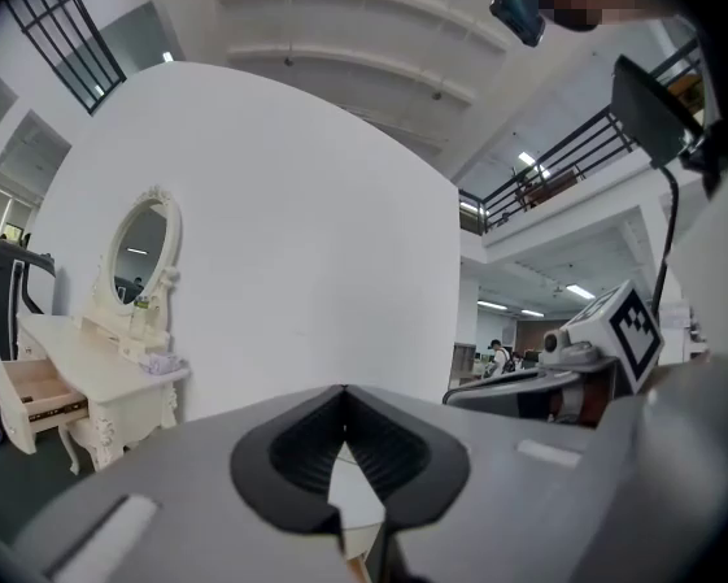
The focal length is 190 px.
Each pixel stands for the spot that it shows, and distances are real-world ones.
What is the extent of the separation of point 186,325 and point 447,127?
5771mm

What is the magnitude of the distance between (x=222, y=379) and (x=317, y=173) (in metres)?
1.09

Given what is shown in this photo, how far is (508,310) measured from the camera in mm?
4860

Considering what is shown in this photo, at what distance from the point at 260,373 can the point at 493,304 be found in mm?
5482

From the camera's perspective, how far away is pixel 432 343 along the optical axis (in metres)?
0.91

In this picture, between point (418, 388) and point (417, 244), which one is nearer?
point (418, 388)

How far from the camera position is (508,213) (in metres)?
2.75

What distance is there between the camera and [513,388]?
0.351 feet

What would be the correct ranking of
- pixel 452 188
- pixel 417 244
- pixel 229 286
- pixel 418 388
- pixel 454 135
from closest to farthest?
1. pixel 229 286
2. pixel 418 388
3. pixel 417 244
4. pixel 452 188
5. pixel 454 135

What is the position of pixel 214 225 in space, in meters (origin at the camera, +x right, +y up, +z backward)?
(-0.701, 0.320, -0.754)

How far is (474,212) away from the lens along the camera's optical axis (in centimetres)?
318.3

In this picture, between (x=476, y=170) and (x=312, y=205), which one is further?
(x=476, y=170)

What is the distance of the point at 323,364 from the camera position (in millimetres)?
785

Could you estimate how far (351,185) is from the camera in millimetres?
944

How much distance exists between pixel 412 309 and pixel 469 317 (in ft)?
11.60

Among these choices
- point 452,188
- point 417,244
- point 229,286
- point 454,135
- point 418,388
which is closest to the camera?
point 229,286

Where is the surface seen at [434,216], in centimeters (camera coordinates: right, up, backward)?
(39.4, 41.8, -103.6)

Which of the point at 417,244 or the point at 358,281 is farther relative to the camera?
the point at 417,244

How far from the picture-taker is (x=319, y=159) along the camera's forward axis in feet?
3.05

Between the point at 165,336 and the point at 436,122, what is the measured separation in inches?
226.92

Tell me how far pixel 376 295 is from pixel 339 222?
0.39 m

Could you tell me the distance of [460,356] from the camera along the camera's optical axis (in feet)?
11.90

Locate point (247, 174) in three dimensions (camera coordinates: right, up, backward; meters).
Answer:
(-0.592, 0.612, -0.823)
